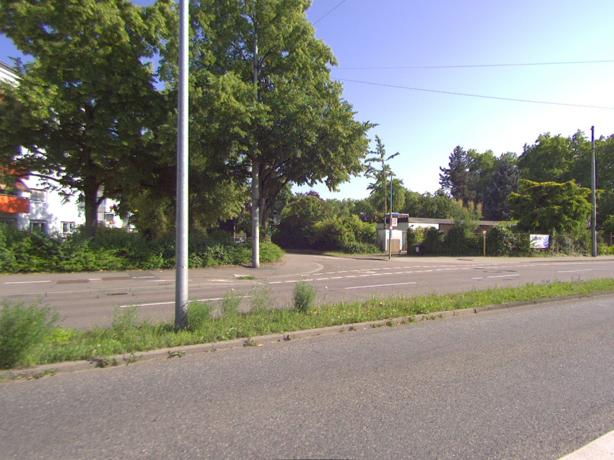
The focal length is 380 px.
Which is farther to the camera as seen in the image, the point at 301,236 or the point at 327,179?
the point at 301,236

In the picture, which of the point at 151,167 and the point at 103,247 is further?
the point at 151,167

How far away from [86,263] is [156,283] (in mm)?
4965

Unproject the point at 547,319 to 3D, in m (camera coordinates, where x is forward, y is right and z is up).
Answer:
(6.47, 4.22, -1.51)

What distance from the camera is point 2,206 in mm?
29659

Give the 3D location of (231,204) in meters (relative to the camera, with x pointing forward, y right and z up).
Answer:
(33.52, -6.60, 2.13)

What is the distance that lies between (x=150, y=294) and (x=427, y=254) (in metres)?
22.9

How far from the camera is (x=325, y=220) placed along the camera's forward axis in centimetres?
3680

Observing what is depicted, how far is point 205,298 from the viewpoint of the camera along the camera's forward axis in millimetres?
9155

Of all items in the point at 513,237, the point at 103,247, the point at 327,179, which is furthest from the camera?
the point at 513,237

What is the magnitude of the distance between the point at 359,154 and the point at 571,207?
80.2 ft

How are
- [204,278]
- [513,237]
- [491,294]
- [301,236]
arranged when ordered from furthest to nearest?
[301,236]
[513,237]
[204,278]
[491,294]

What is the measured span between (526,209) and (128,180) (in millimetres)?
29913

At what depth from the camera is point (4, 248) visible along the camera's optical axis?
13871mm

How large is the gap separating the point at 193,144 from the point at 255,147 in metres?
2.45

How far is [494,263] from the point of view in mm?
20591

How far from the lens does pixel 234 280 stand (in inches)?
516

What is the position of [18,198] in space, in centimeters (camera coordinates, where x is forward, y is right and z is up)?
(3109, -2314, 243)

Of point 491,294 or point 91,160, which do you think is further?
point 91,160

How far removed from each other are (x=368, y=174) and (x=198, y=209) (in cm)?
1830

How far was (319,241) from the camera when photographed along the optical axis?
39793 mm

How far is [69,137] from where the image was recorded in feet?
70.4

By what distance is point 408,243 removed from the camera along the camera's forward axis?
3301cm
